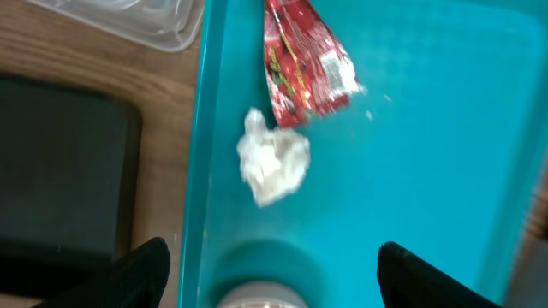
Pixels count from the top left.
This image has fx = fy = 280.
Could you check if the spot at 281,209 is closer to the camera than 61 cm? Yes.
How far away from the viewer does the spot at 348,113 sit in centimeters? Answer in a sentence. It's 24.6 cm away.
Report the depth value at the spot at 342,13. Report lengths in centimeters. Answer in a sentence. That's 23.2 cm.
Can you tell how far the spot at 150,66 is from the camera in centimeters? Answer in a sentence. That's 24.2 cm.
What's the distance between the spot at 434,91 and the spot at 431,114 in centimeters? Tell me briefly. approx 2.0 cm
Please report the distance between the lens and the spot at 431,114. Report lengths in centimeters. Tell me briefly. Close to 24.5 cm.
